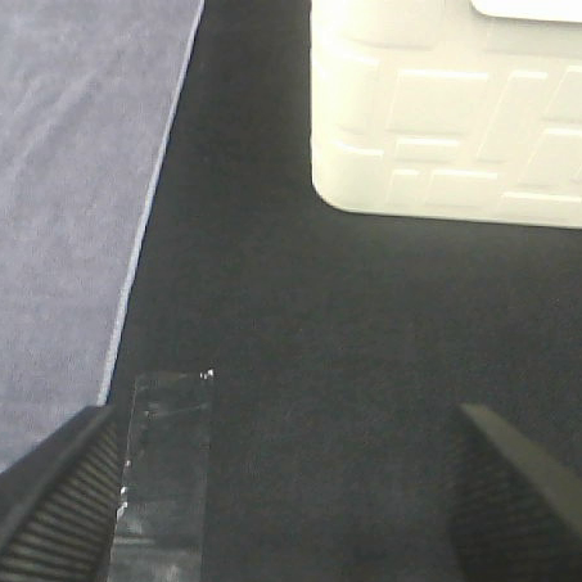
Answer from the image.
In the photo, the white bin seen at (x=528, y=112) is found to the right of the gripper.
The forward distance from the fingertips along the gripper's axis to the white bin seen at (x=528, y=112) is 0.264 m.
